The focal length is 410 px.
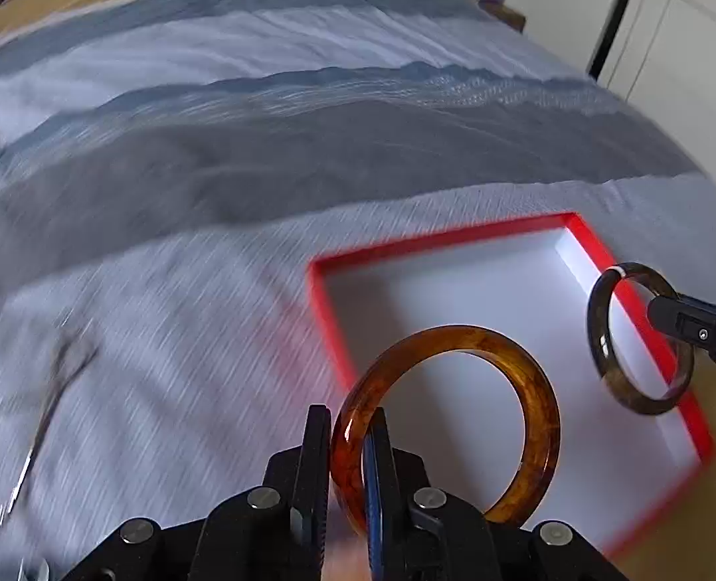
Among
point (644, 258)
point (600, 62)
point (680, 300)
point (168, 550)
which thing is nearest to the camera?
point (168, 550)

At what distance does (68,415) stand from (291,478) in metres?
0.169

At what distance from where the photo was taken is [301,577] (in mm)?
64

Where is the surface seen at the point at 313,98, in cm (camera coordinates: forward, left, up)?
(39.8, 4.5, 20.3)

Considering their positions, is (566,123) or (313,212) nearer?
(313,212)

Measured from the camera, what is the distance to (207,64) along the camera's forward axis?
0.441 metres

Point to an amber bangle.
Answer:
(527, 412)

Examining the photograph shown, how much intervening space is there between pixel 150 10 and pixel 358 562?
3.108 feet

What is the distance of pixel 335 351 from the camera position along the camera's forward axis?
19.3 cm

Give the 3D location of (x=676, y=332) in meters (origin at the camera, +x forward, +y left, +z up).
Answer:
(0.158, -0.159, -0.018)

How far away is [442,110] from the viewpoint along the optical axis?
1.362 ft

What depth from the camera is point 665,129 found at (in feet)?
3.308

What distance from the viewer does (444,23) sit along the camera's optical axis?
0.707 m

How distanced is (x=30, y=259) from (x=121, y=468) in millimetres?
181

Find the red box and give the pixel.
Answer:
(696, 439)

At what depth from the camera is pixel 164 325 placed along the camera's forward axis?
0.218m

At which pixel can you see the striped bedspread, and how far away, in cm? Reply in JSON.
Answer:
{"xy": [271, 140], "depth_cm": 33.8}

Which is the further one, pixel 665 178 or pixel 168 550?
pixel 665 178

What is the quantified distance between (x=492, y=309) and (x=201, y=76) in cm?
41.3

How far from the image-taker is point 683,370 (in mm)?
157
